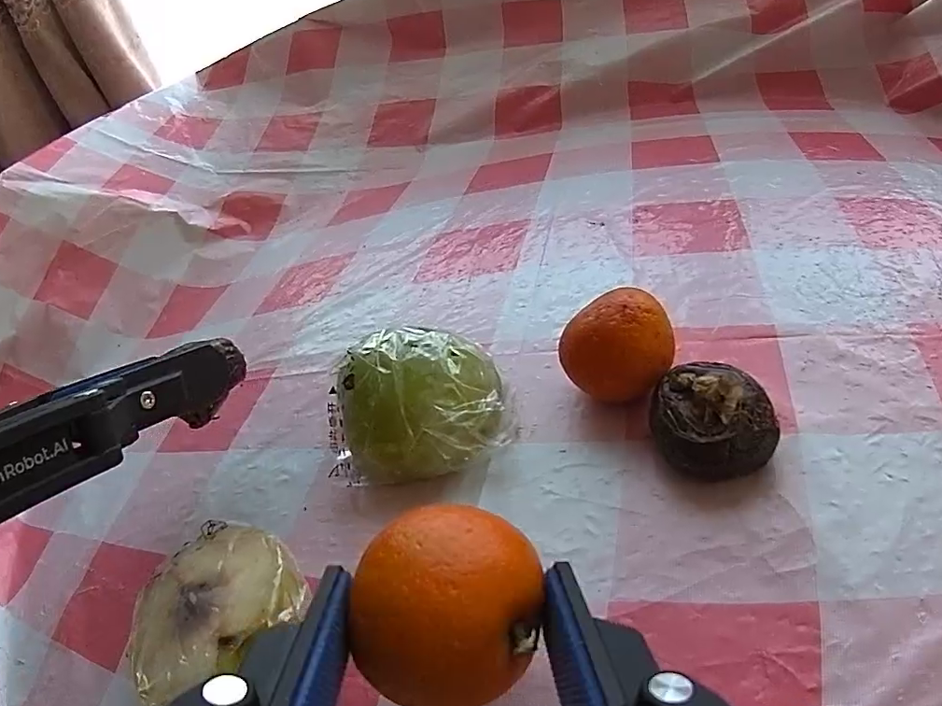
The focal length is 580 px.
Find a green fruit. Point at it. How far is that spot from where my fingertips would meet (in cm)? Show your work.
Where the fingertips would meet: at (455, 598), depth ~ 12.9 cm
Green fruit: at (418, 396), depth ~ 18.1 cm
Forward = object depth - fingertip depth = 18.1 - 12.9 = 5.2 cm
Right of the fingertips ~ -1.1 cm
Down from the fingertips ~ -5.0 cm
Total distance = sqrt(forward**2 + right**2 + down**2) = sqrt(5.2**2 + (-1.1)**2 + (-5.0)**2) = 7.3 cm
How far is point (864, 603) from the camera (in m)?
0.113
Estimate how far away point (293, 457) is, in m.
0.227
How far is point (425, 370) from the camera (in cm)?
18.3
